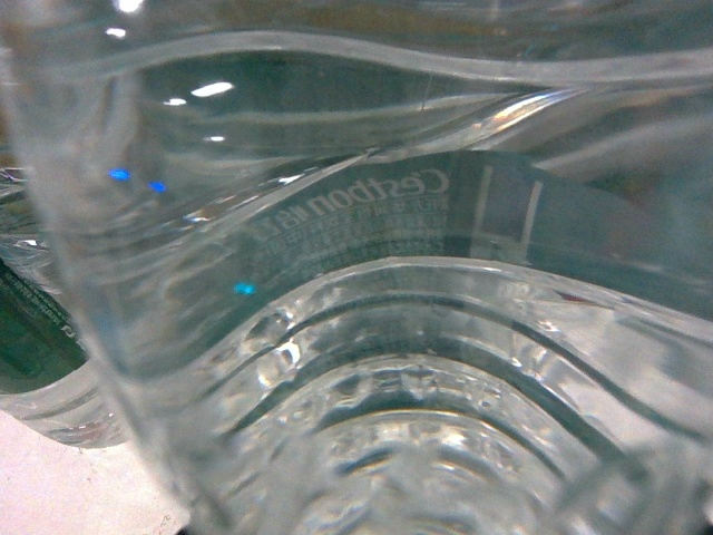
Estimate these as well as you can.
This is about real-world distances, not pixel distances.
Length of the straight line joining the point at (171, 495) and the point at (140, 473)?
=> 18 millimetres.
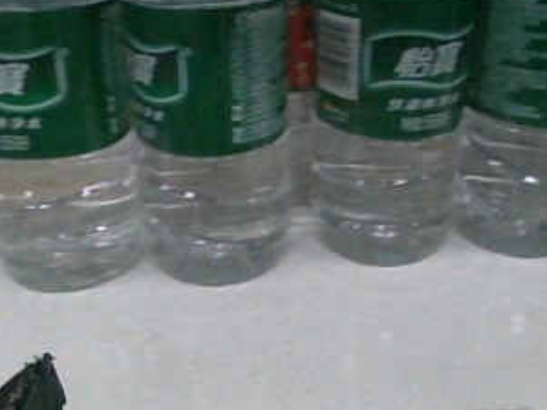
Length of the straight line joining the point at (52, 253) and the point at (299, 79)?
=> 122 millimetres.
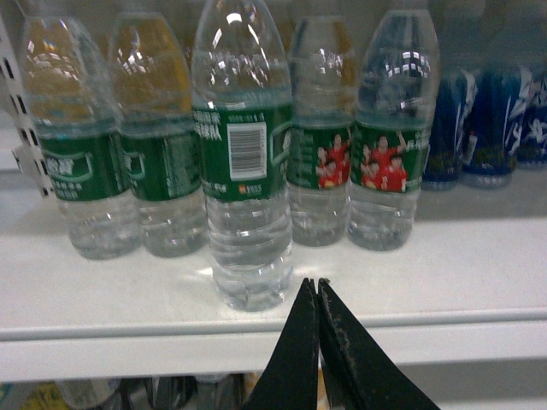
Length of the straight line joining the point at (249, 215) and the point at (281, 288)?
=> 79 millimetres.
